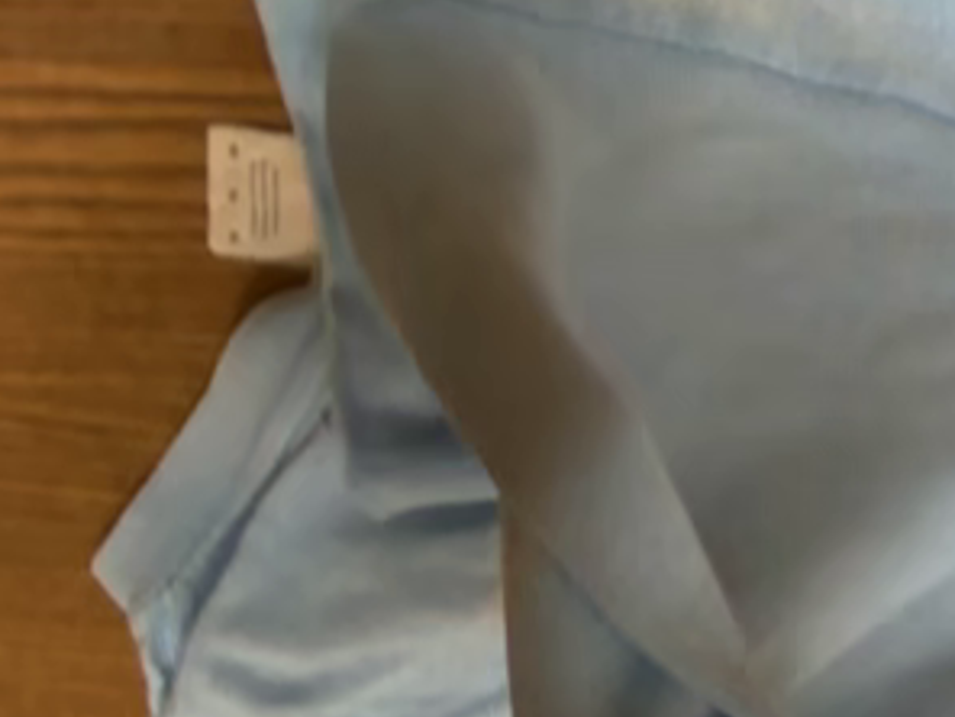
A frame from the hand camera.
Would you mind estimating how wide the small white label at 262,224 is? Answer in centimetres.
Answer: The small white label at 262,224: about 2.0 cm.
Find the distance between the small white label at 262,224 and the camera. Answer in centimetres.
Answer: Approximately 21.9 cm.
